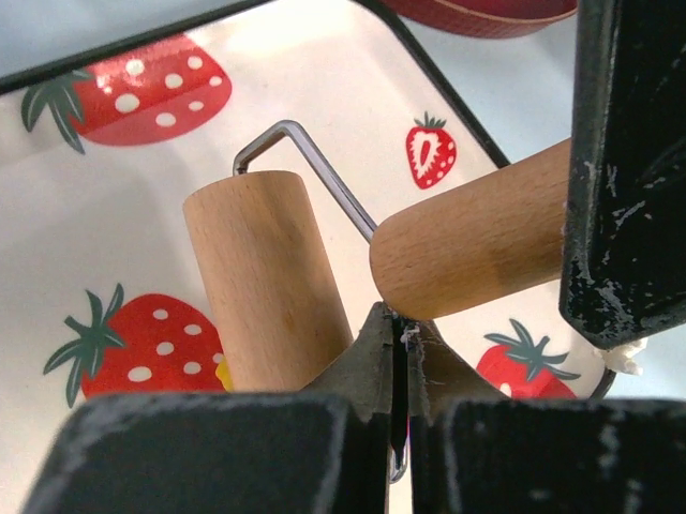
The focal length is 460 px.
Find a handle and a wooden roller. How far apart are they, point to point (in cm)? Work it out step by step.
Handle: at (467, 246), depth ≈ 9.9 cm
Wooden roller: at (250, 216), depth ≈ 13.4 cm
Difference in the image plane ≈ 6.0 cm
Depth difference = 13.4 − 9.9 = 3.5 cm
Total distance = √(difference in the image plane² + depth difference²) = √(6.0² + 3.5²) = 6.9 cm
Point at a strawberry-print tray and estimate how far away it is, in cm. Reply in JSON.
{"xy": [86, 152], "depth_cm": 18.3}
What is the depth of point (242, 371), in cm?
13.1
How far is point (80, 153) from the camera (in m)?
0.18
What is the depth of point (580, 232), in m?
0.07
